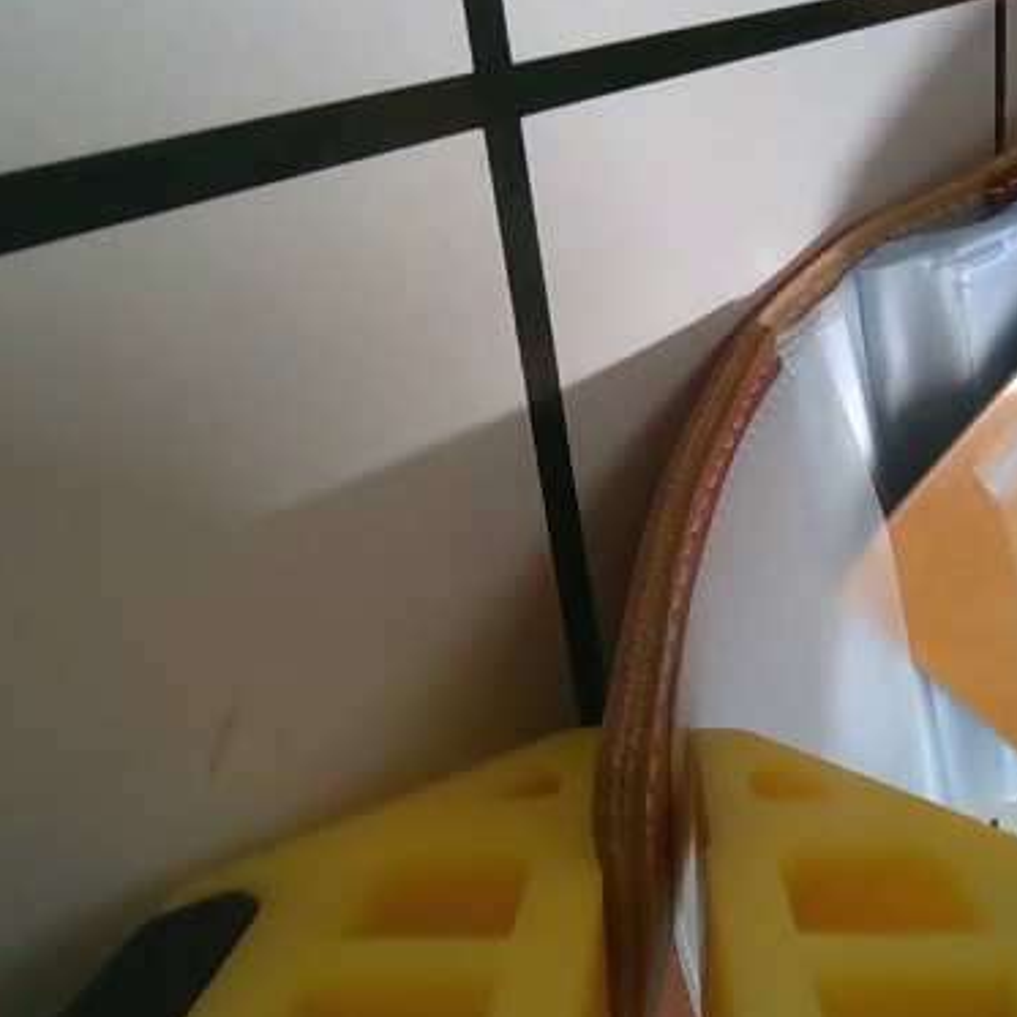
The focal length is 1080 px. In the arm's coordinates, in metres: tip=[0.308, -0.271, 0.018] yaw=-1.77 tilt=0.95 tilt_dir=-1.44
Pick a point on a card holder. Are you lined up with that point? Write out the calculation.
Card holder: at (704, 492)
Going straight down, the gripper lands at: (574, 744)
Offset right in the picture ≈ 0.010 m
Offset up in the picture ≈ 0.022 m
Picture right, in the arm's axes = (cos(yaw), sin(yaw)) = (cos(-1.77), sin(-1.77)) = (-0.198, -0.980)
Picture up, in the arm's axes = (-sin(yaw), cos(yaw)) = (0.980, -0.198)
Move = offset right · picture right + offset up · picture up = 0.010 · (-0.198, -0.980) + 0.022 · (0.980, -0.198) = (0.020, -0.014) m
Goal = tip + move = (0.308, -0.271) + (0.020, -0.014) = (0.328, -0.285) m
Distance to move = √(0.020² + (-0.014)²) = 0.024 m
Lined up (within 0.02 m)? 0.024 ≥ 0.02, so no
